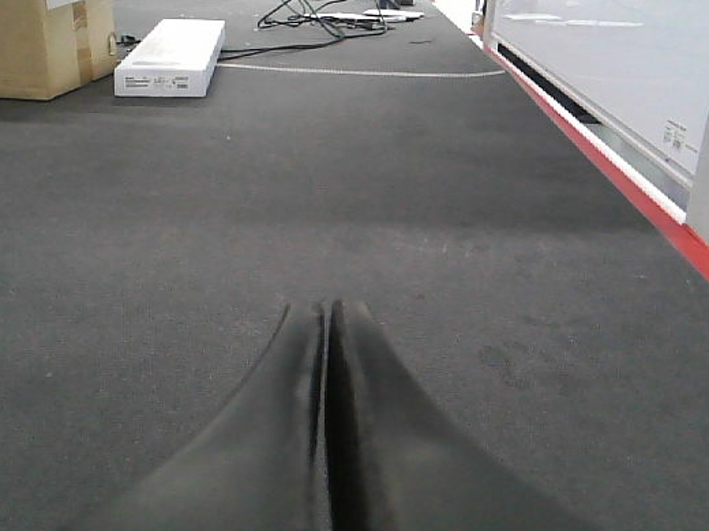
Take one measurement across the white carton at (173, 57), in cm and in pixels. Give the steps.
Physical span ≈ 14.9 cm
Edge pixels: (126, 57), (217, 57)
Apparent span = 217 − 126 = 91 px
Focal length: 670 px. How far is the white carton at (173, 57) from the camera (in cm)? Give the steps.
Distance from the camera = focal length × physical span ÷ apparent span = 670 × 14.9 ÷ 91 = 109.7 cm
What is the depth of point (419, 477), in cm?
6.6
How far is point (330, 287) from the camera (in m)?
0.506
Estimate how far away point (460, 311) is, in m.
0.479
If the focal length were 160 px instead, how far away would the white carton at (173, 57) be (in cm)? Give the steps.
Distance from the camera = focal length × physical span ÷ apparent span = 160 × 14.9 ÷ 91 = 26.2 cm
